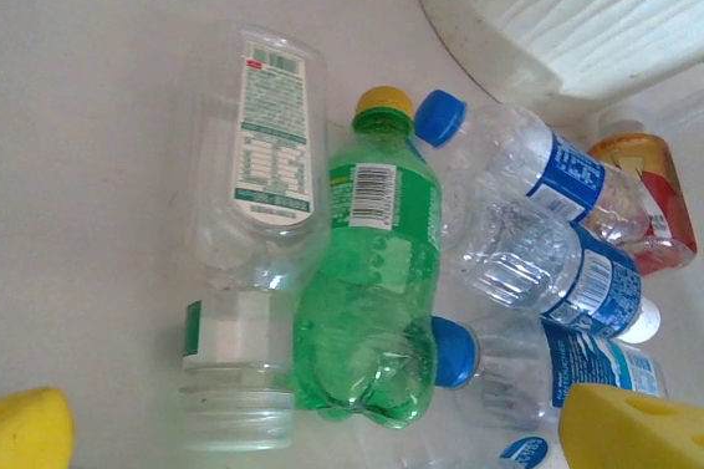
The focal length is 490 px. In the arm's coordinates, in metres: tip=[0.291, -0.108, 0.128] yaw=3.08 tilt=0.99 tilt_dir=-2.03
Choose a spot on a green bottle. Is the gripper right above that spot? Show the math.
Green bottle: at (371, 268)
Spot straight below the gripper: (193, 428)
Error right in the image ~ 0.059 m
Error up in the image ~ 0.058 m
Image right, in the arm's axes = (cos(yaw), sin(yaw)) = (cos(3.08), sin(3.08)) = (-0.998, 0.062)
Image up, in the arm's axes = (-sin(yaw), cos(yaw)) = (-0.062, -0.998)
Move = error right * image right + error up * image up = 0.059 * (-0.998, 0.062) + 0.058 * (-0.062, -0.998) = (-0.062, -0.054) m
Target = tip + move = (0.291, -0.108) + (-0.062, -0.054) = (0.229, -0.162) m
Length of the move = sqrt((-0.062)**2 + (-0.054)**2) = 0.082 m
Lined up (within 0.02 m)? 0.082 >= 0.02, so no
